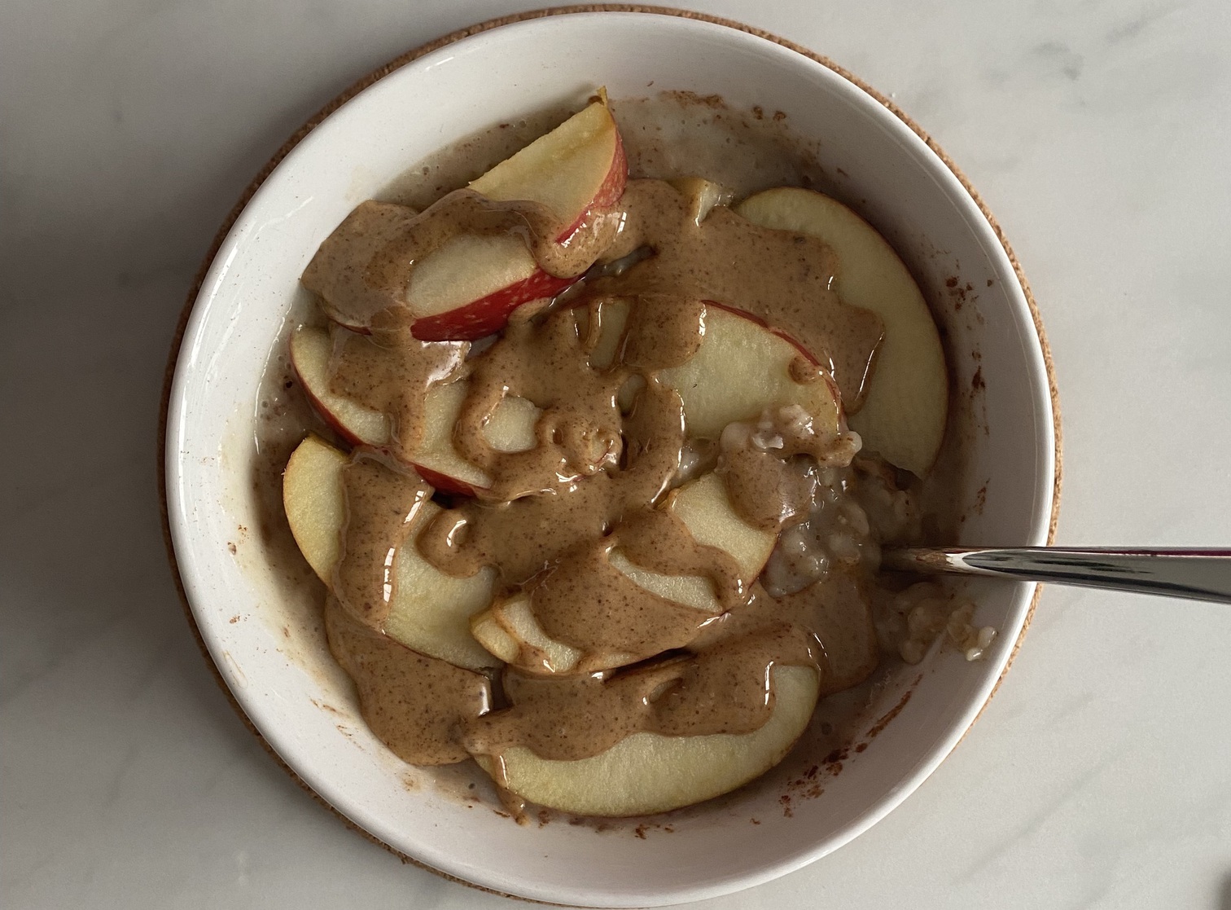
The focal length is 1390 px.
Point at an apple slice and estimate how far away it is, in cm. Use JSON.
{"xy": [663, 762], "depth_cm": 25.0}
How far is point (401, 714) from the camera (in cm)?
25.3
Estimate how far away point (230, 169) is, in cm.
25.9
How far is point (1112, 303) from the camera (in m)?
0.270
